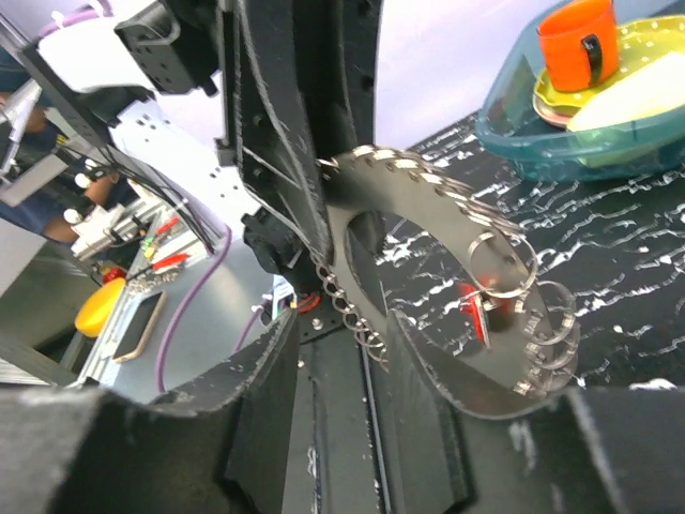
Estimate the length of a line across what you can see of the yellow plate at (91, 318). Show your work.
Physical size ≈ 34.6 cm
Edges: (83, 333), (112, 280)
Size in the image = √((112 − 83)² + (333 − 280)²) = 60 px
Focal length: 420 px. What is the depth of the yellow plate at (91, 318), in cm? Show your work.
Depth = focal length × physical size / size in the image = 420 × 34.6 / 60 = 242.2 cm
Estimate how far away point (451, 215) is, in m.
0.15
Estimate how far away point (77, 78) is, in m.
0.42
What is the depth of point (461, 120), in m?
0.71
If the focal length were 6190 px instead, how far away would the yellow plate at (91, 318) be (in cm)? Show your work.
Depth = focal length × physical size / size in the image = 6190 × 34.6 / 60 = 3569.6 cm
